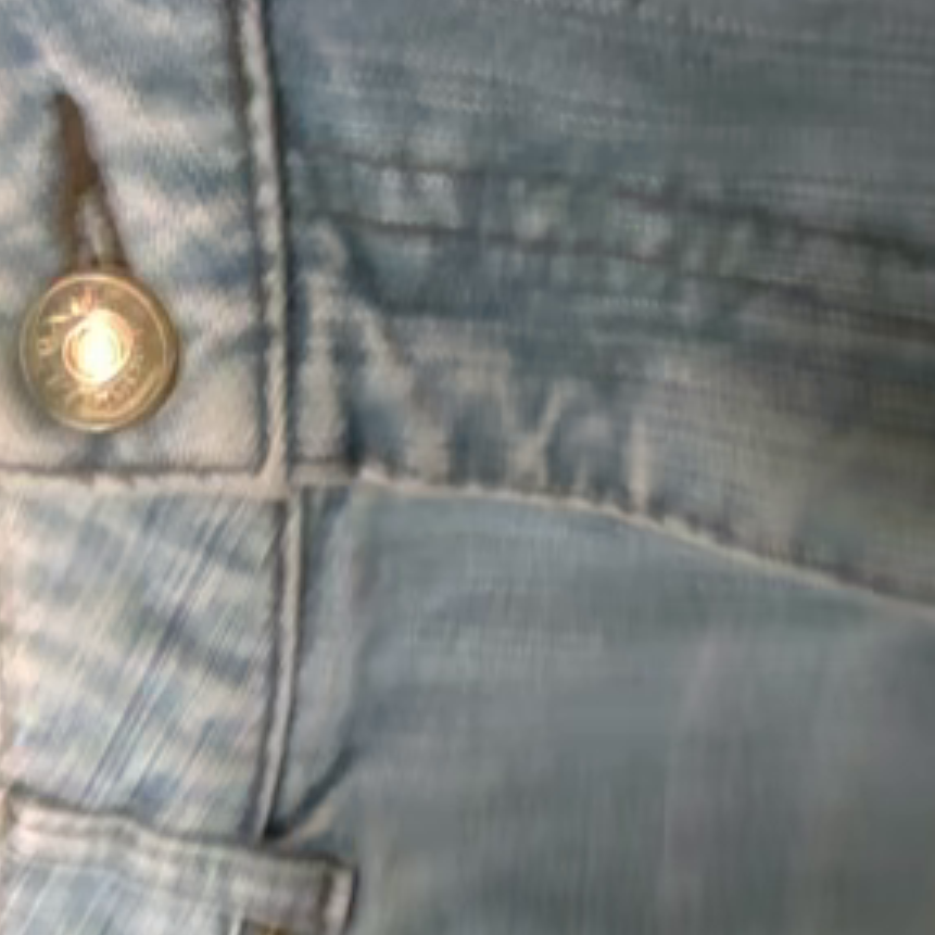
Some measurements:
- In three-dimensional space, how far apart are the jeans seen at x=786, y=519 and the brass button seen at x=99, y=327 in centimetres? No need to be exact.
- 9 cm
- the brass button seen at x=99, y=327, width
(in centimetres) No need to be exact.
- 2 cm
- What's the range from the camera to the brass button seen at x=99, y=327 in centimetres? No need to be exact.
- 13 cm
